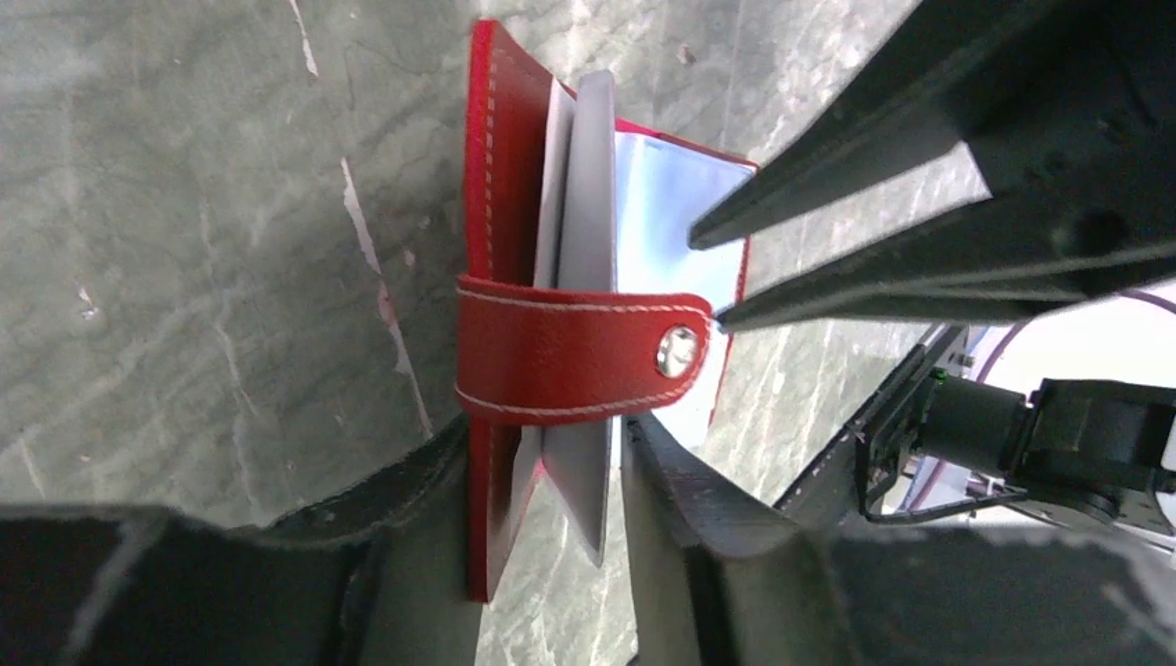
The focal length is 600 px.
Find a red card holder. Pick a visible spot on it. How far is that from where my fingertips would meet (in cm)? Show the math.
Where the fingertips would meet: at (561, 407), depth ≈ 14.9 cm
Red card holder: at (556, 347), depth ≈ 9.4 cm
Ahead = object depth - fingertip depth = 9.4 - 14.9 = -5.5 cm
Right of the fingertips ≈ 0.1 cm
Down from the fingertips ≈ -1.6 cm
Distance = √(ahead² + right² + down²) = √((-5.5)² + 0.1² + (-1.6)²) = 5.7 cm
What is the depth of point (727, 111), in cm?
21.0
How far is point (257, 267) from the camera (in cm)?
11.5
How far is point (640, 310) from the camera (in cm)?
9.8
